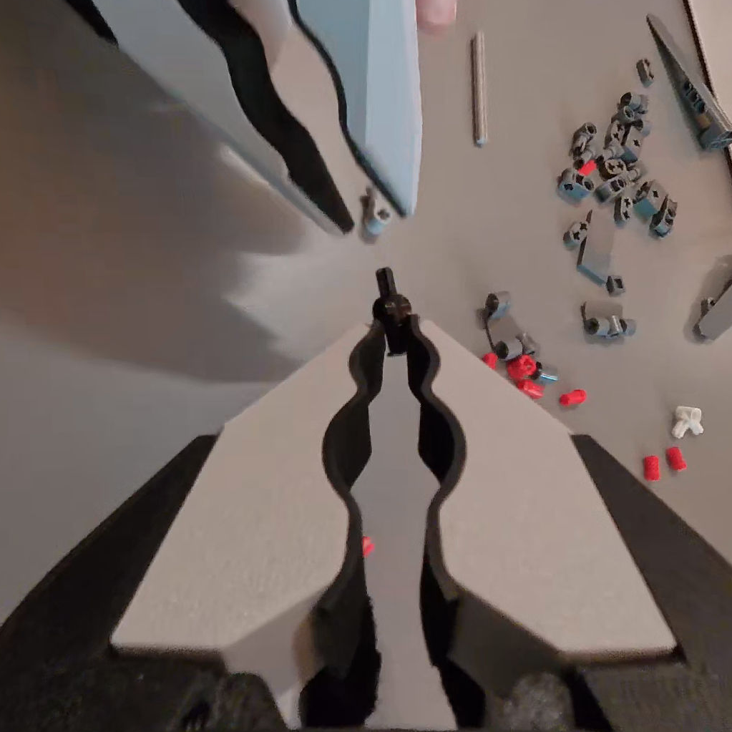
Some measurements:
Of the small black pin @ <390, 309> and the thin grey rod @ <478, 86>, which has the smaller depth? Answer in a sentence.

In the depth comparison of the small black pin @ <390, 309> and the thin grey rod @ <478, 86>, the closer one is the small black pin.

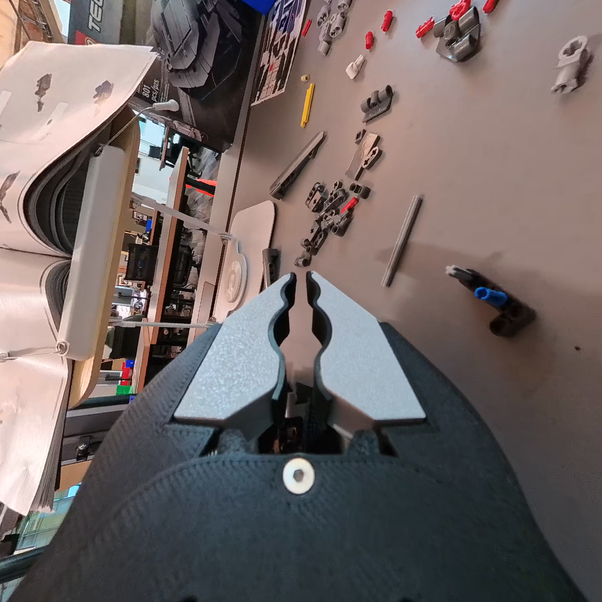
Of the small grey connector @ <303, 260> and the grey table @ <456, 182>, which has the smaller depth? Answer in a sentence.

In the depth comparison of the small grey connector @ <303, 260> and the grey table @ <456, 182>, the closer one is the grey table.

